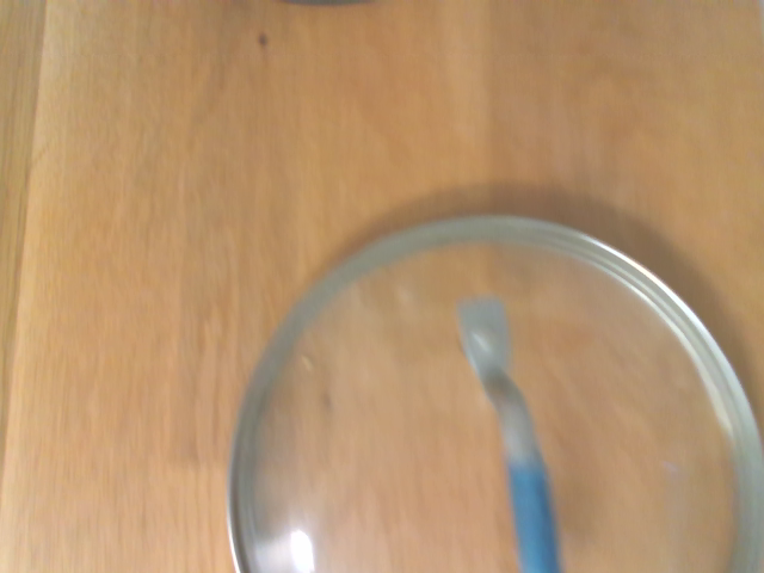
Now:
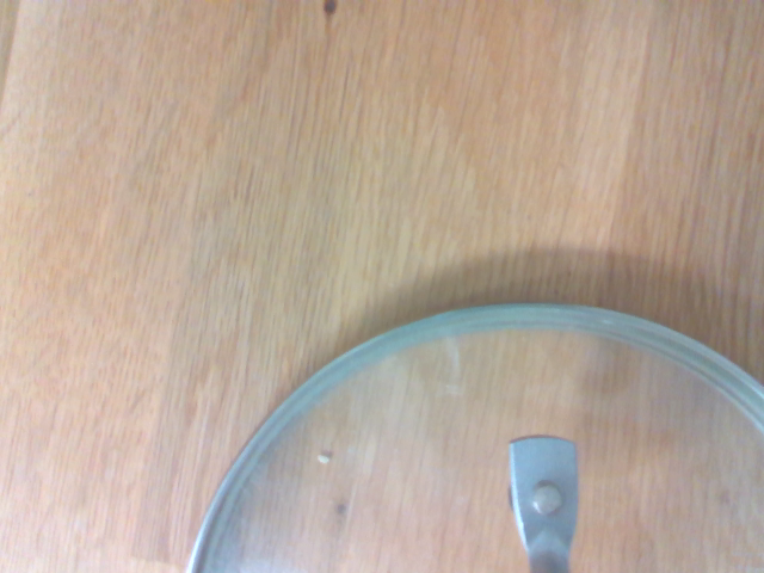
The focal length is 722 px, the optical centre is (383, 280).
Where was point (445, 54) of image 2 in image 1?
[351, 61]
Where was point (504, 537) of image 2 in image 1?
[451, 397]
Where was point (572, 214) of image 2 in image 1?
[459, 157]
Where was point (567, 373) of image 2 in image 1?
[476, 269]
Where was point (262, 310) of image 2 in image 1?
[245, 260]
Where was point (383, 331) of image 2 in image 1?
[338, 260]
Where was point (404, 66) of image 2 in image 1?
[323, 73]
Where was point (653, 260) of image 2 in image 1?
[522, 181]
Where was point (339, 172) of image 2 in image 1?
[288, 152]
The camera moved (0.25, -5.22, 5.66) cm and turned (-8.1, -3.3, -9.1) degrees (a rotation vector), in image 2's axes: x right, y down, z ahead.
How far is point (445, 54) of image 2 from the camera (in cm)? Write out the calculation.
In image 1: (351, 61)
Lens distortion: small
With the camera's turn undone = (351, 61) rotated by (8.1, 3.3, 9.1) degrees = (437, -55)
Disparity in y = -55 - 54 = -109 px
Pixels from centre = -55 - 280 = -335 px
Depth = (focal length * move down - pixels from centre * move ahead) / disparity = (722 * (-5.22) - (-335) * 5.66) / (-109) = (-3768.84 - (-1896.1)) / (-109) = -1872.74 / (-109) = 17.2 cm
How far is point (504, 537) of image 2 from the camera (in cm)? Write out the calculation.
In image 1: (451, 397)
Lens distortion: small
With the camera's turn undone = (451, 397) rotated by (8.1, 3.3, 9.1) degrees = (481, 307)
Disparity in y = 307 - 537 = -230 px
Pixels from centre = 307 - 280 = 27 px
Depth = (focal length * move down - pixels from centre * move ahead) / disparity = (722 * (-5.22) - 27 * 5.66) / (-230) = (-3768.84 - 152.82) / (-230) = -3921.66 / (-230) = 17.1 cm
